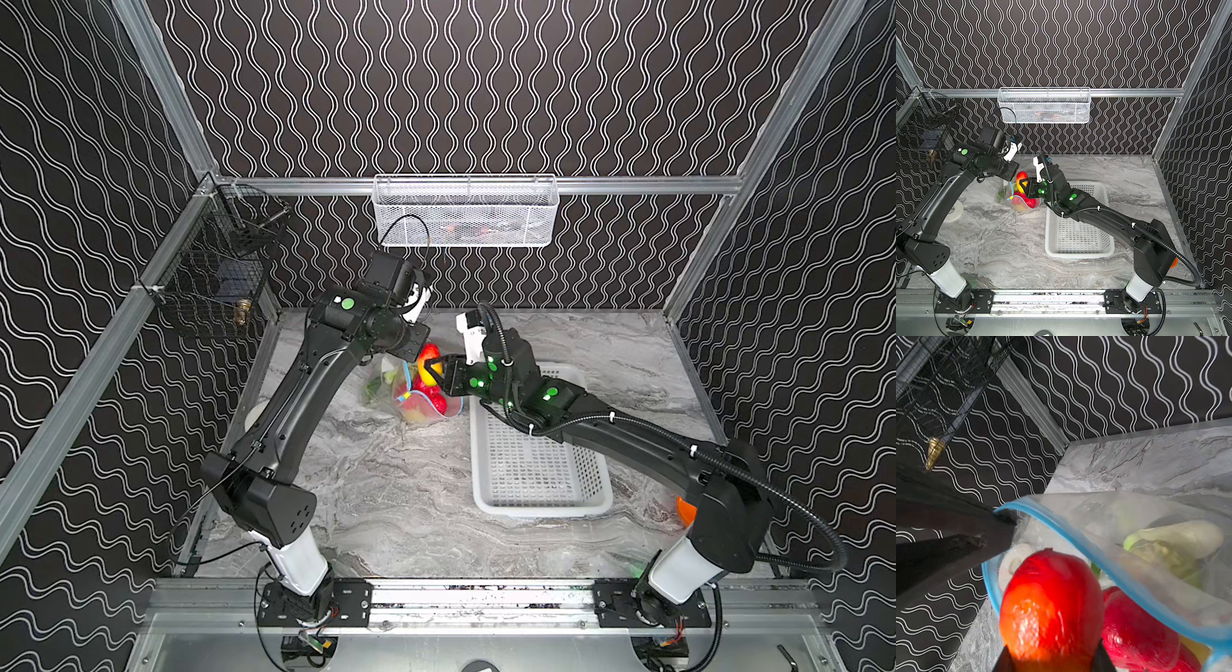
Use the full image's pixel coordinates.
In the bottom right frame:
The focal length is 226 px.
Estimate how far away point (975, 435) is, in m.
0.573
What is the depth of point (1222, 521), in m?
0.327
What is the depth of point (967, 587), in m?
0.614
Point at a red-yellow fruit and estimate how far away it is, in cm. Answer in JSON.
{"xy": [1051, 604], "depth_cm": 8.1}
